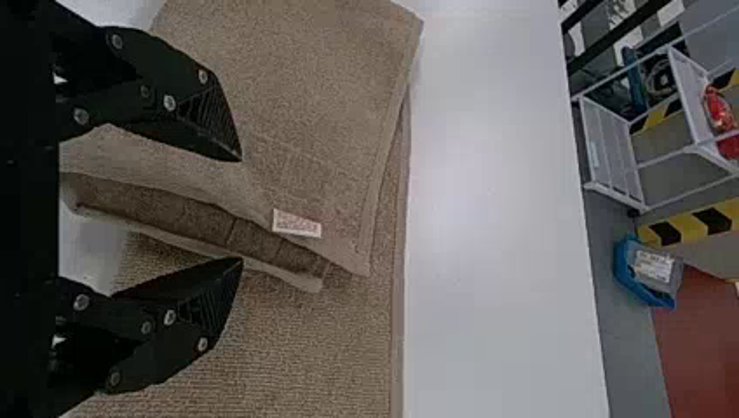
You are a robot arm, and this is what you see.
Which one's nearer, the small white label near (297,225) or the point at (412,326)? I'd say the small white label near (297,225).
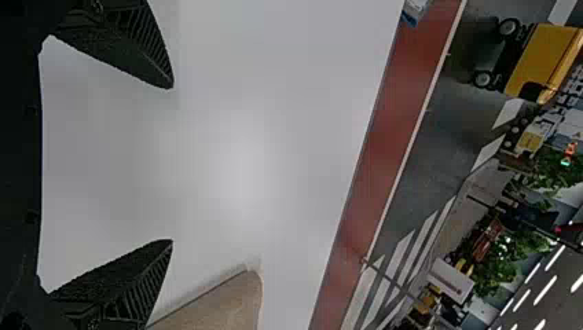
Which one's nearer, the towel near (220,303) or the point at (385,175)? I'd say the towel near (220,303).
